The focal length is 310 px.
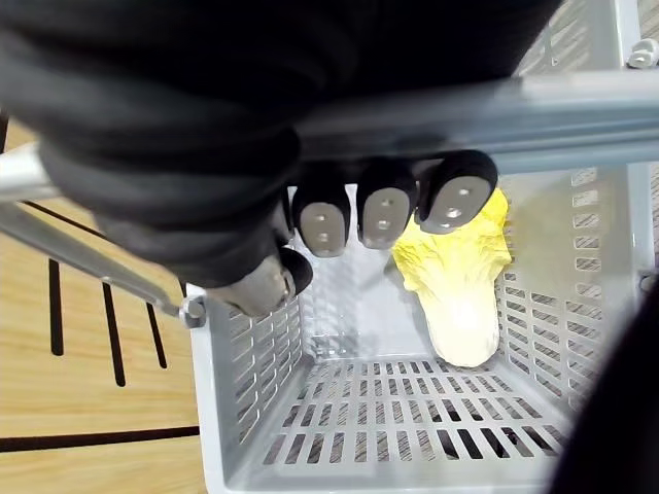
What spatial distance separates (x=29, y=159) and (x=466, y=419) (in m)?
0.25

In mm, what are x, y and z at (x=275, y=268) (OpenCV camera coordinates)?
(-13, 3, 86)

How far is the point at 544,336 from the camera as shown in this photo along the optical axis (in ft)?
0.73

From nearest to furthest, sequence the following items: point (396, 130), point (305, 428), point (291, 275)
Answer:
point (396, 130)
point (291, 275)
point (305, 428)

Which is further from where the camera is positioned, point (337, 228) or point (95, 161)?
point (337, 228)

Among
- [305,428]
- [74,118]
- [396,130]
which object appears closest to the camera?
[74,118]

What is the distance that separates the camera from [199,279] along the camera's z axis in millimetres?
70

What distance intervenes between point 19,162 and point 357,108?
0.09 meters

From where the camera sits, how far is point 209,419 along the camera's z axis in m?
0.18

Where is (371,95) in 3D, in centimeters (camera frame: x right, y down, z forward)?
(1.1, -3.6, 6.8)

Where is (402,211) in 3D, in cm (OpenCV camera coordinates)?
(2.1, -1.2, 8.2)

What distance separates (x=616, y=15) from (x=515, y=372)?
0.25 meters

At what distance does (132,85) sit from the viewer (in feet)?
0.12

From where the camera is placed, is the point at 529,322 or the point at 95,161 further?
the point at 529,322

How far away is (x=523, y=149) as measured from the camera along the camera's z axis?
0.265 ft

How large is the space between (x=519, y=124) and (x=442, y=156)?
1.7cm

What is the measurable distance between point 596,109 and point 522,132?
14mm

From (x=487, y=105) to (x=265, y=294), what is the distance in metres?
0.07

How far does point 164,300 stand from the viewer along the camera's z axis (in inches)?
6.50

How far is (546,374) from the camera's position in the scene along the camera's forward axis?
216mm

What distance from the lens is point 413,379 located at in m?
0.28

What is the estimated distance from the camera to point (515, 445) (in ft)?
0.55

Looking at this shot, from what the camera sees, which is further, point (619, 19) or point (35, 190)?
point (619, 19)
